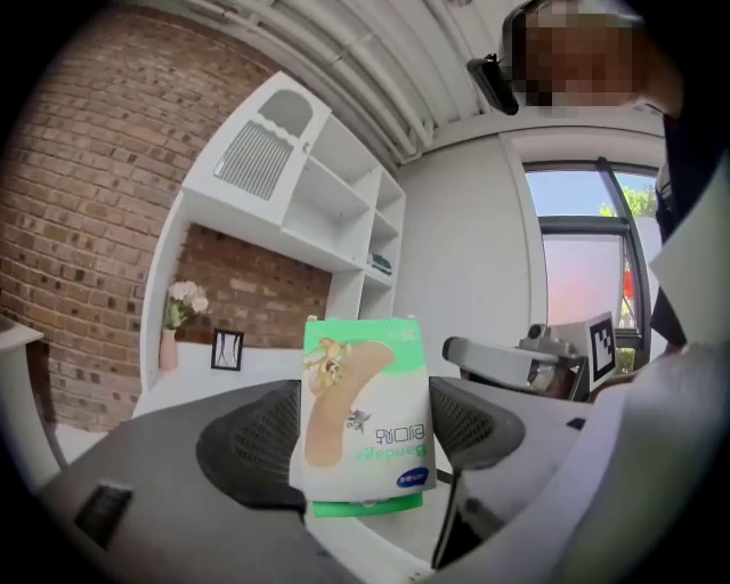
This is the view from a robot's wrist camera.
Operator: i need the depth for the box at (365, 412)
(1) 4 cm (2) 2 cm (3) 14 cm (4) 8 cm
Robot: 4
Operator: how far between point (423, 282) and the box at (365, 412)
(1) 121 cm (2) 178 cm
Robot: 1
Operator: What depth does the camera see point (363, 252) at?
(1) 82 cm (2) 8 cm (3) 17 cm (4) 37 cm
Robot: 1
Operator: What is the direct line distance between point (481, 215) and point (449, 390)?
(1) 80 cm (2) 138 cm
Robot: 2
